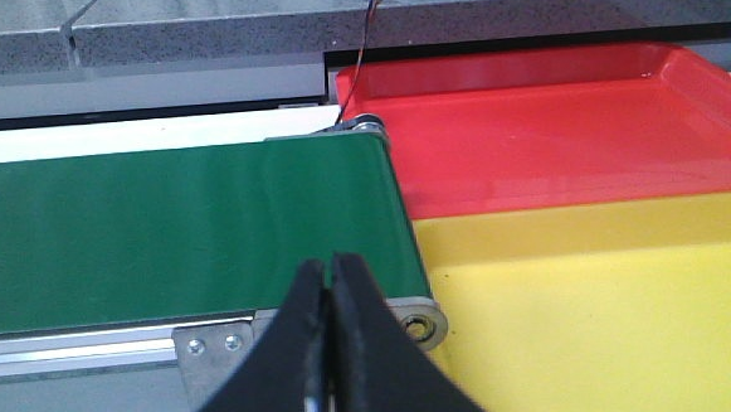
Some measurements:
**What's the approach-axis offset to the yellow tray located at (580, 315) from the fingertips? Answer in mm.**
185 mm.

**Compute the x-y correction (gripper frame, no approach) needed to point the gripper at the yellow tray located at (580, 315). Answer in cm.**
Right by 13.4 cm / down by 13.8 cm.

